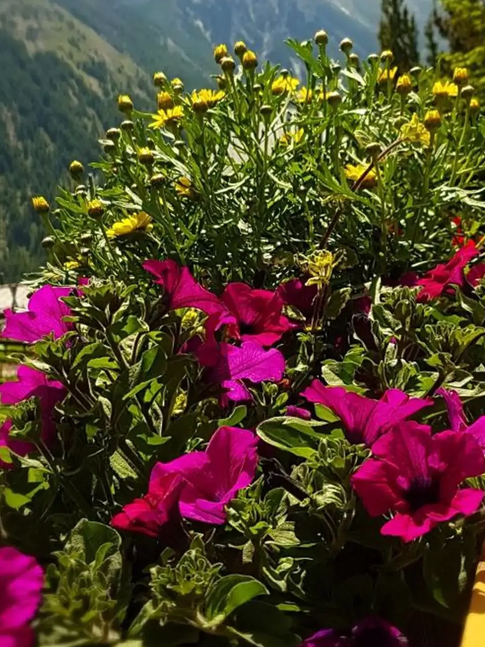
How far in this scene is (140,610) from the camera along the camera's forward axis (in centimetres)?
73

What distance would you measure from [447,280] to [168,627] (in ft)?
1.94

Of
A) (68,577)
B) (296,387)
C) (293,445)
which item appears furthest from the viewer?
(296,387)

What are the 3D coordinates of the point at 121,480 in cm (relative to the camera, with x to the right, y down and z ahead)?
(-11, 14, 84)

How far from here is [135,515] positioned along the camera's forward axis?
72cm

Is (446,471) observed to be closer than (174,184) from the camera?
Yes

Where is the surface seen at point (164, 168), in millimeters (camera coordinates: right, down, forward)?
(-103, -206, 1229)

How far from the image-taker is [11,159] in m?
1.28

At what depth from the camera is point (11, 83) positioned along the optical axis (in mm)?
1330

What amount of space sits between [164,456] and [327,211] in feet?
1.77

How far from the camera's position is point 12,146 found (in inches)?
50.3

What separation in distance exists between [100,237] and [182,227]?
111mm

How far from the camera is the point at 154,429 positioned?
84 cm

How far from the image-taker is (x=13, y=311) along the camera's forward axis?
1.04 metres

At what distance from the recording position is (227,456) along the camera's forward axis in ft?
2.42

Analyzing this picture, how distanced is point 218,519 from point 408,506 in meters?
0.14

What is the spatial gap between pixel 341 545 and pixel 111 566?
0.18m

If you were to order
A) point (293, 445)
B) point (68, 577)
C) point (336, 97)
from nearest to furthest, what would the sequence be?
point (68, 577) → point (293, 445) → point (336, 97)

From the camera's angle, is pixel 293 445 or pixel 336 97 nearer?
pixel 293 445

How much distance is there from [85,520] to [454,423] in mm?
326

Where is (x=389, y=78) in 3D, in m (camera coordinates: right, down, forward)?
(0.24, -0.40, 1.46)

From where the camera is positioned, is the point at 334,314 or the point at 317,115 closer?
the point at 334,314

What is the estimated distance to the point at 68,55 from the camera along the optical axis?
1391 millimetres
